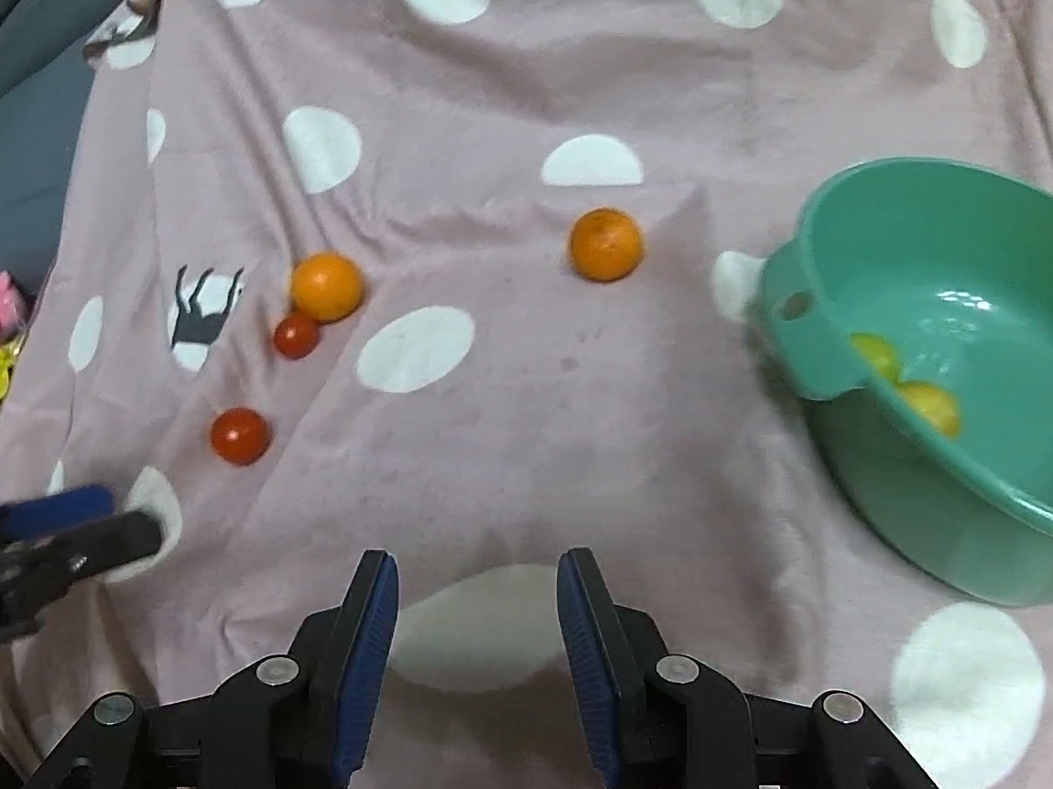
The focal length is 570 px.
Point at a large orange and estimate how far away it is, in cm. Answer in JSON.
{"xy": [325, 280], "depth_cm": 32.3}
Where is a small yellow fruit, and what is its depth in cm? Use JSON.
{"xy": [930, 400], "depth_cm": 15.9}
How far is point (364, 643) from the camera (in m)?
0.084
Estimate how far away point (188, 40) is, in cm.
35.3
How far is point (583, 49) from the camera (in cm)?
31.1
